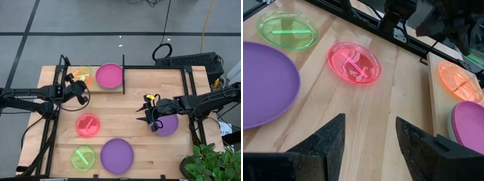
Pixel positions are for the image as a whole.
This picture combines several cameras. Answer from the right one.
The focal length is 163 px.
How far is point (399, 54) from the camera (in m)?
0.552
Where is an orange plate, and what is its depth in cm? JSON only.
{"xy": [460, 82], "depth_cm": 48.7}
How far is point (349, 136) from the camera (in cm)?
32.0
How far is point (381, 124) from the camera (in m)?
0.364
